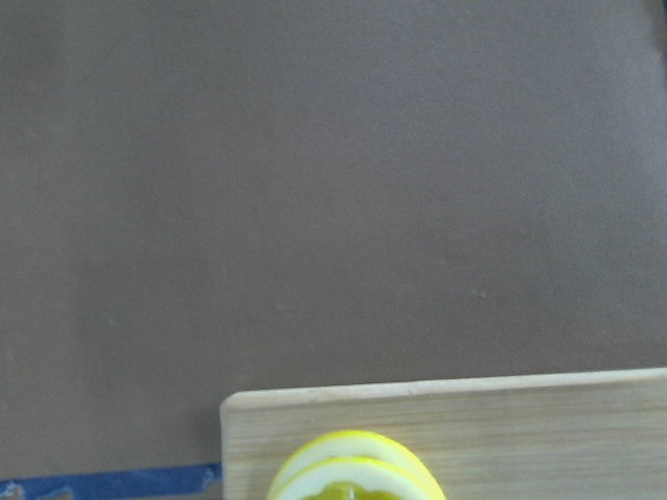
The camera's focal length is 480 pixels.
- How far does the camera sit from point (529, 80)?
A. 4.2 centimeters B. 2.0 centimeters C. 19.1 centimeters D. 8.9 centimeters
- C. 19.1 centimeters
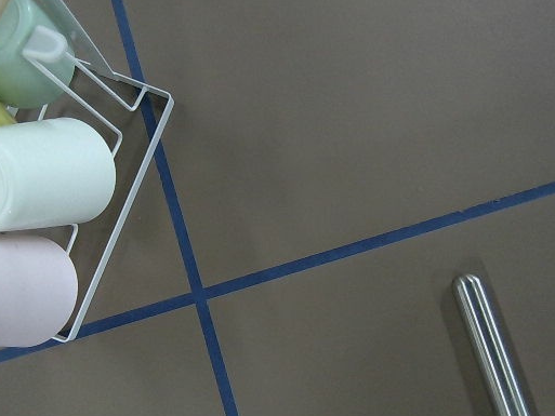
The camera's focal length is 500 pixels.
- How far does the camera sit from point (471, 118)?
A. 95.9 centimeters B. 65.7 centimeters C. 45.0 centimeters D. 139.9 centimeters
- C. 45.0 centimeters
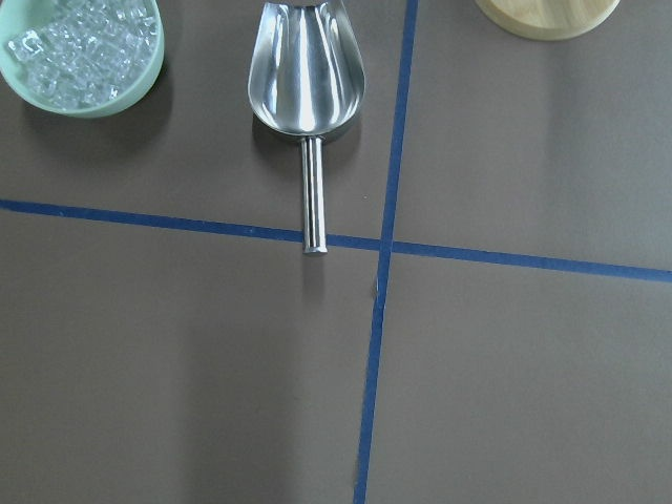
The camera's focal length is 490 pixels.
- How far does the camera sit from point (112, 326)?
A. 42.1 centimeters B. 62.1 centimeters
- A. 42.1 centimeters
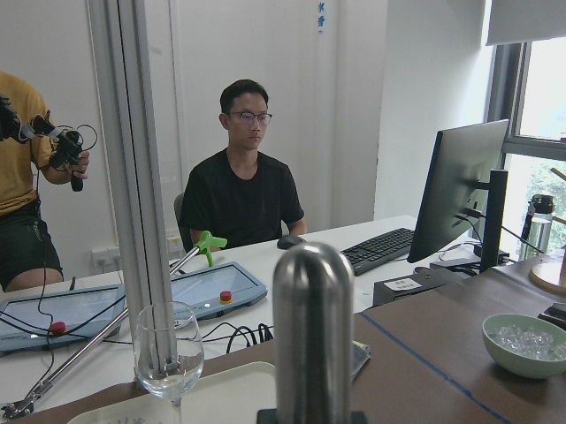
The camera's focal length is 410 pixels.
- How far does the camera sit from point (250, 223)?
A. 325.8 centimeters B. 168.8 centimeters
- B. 168.8 centimeters
